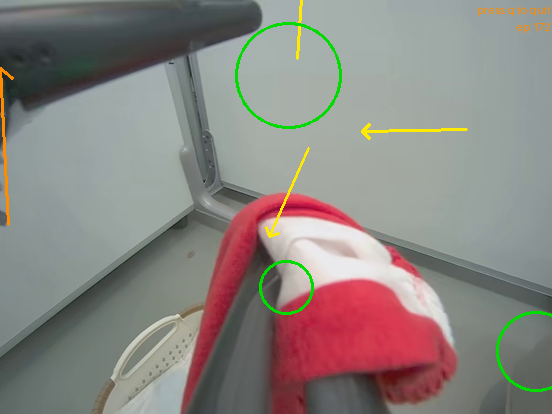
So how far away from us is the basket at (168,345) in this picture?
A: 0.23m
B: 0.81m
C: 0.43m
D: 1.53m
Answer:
C
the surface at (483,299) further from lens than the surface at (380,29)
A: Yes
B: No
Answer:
A
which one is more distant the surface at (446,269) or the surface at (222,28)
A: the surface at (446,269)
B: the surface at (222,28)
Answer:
A
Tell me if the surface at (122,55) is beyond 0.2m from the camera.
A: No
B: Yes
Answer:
A
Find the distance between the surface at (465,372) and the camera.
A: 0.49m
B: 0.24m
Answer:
A
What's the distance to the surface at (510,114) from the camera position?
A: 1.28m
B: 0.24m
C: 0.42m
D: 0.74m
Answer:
C
